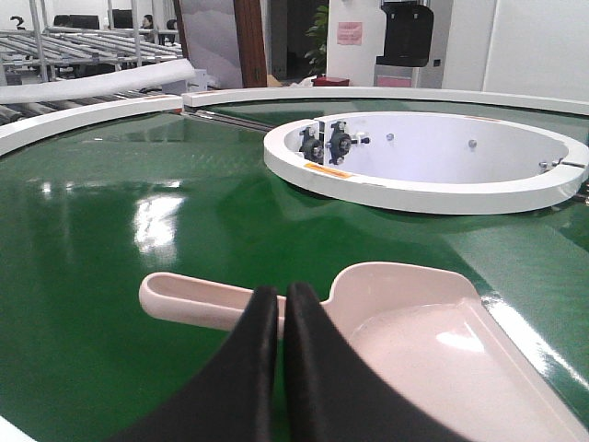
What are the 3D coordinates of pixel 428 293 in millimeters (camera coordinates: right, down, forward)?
(135, 85, 417)

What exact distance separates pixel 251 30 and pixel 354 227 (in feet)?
5.07

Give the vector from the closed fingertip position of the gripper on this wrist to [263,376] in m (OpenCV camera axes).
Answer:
(-0.003, -0.001, -0.044)

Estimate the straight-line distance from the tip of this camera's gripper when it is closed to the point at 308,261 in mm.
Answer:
382

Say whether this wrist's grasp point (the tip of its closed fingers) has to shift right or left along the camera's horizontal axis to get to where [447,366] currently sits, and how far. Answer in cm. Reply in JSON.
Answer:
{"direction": "right", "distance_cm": 12.6}

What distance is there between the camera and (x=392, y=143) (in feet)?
3.79

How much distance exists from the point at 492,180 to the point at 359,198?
542mm

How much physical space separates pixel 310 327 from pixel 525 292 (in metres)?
0.43

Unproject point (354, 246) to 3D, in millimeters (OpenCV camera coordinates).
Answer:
(88, 55, 537)

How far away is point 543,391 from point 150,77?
5.503 feet

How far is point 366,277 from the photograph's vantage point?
380 millimetres

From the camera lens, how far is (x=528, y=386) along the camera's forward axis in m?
0.33

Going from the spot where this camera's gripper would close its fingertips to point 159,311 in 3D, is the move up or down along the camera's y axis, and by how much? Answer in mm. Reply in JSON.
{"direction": "down", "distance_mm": 35}

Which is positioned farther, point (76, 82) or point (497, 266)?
point (76, 82)

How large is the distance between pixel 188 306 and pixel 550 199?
577 millimetres

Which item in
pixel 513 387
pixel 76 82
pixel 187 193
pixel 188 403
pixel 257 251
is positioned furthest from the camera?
pixel 76 82

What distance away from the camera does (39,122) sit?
3.245 ft

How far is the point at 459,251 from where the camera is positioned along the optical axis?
52.8 cm

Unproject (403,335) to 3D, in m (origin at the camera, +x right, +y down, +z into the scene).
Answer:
(0.101, 0.112, 0.376)

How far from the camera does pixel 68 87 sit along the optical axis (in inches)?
64.15

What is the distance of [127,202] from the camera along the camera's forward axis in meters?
0.66

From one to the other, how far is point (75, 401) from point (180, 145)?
0.71 meters

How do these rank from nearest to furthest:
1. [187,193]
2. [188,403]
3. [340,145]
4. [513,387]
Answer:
[188,403], [513,387], [187,193], [340,145]

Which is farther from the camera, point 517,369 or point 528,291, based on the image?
point 528,291

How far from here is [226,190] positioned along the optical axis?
0.71 m

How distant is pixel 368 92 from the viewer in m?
1.71

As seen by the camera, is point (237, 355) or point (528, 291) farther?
point (528, 291)
